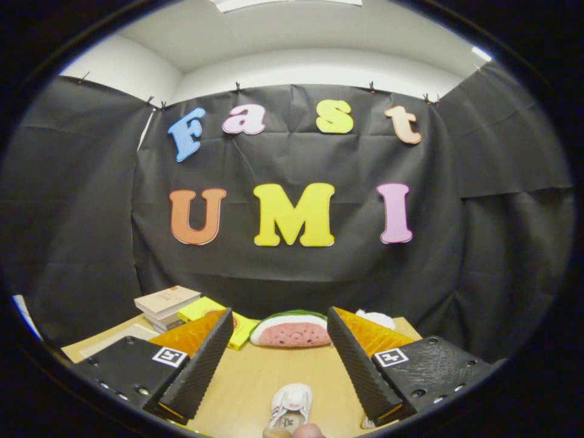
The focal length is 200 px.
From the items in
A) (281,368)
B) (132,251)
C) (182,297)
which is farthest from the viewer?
(132,251)

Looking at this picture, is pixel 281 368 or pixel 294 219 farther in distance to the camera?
pixel 294 219

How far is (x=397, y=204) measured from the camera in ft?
2.68

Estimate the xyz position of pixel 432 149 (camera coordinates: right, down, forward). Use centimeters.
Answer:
(77.5, -44.0, 80.4)

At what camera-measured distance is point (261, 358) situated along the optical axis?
1.505 feet

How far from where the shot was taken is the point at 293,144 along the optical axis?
866 mm

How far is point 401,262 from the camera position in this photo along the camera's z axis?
796mm

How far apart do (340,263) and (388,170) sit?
1.806ft

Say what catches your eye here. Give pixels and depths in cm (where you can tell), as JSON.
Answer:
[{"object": "light wooden table", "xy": [257, 383]}, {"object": "pale sheet", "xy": [117, 338]}, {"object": "plush watermelon slice", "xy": [292, 330], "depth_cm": 51.2}, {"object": "yellow box", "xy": [208, 313]}, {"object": "small white shoe", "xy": [291, 404]}]

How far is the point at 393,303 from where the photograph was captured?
30.80 inches

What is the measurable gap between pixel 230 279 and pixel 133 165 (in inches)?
38.61

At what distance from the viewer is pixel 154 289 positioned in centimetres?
86.4

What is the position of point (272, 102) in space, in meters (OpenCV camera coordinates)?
(-0.102, -0.722, 0.874)

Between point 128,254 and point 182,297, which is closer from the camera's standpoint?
point 182,297

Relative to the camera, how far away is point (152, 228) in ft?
2.86

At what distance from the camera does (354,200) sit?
83.4 cm

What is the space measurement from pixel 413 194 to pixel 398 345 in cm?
93.1

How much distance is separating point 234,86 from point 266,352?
155.7cm
